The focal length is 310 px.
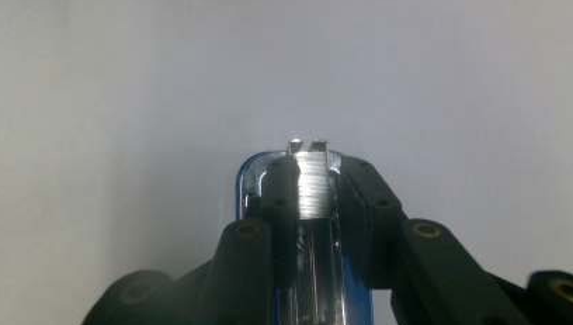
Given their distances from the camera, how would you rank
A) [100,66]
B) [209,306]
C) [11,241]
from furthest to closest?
[100,66] → [11,241] → [209,306]

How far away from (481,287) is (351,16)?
16.9 cm

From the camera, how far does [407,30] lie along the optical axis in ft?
0.592

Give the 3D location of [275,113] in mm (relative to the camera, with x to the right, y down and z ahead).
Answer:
(-5, -26, 159)

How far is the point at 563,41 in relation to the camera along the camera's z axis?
18.5cm

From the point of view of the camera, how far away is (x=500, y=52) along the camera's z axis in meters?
0.180

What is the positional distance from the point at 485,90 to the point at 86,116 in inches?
8.45

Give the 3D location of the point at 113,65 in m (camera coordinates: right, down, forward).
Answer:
(-0.092, -0.051, 0.162)

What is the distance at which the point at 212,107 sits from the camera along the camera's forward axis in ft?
0.519

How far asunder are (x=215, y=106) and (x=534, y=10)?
0.208 m

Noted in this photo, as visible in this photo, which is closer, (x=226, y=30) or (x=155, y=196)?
(x=155, y=196)

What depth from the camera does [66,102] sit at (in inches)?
6.08

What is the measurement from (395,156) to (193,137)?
10.3 centimetres

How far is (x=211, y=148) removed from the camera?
0.497 feet

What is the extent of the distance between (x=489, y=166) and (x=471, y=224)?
0.111ft

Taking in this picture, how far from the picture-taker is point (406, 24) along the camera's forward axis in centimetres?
18.2

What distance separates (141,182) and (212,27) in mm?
94

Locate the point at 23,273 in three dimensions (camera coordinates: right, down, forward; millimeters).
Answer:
(-112, 47, 130)

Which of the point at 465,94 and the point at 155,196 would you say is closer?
the point at 155,196

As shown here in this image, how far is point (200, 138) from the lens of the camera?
0.153m

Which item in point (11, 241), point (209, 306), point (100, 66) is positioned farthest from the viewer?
point (100, 66)

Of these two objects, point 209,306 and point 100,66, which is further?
point 100,66

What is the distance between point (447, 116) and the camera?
16.5 centimetres
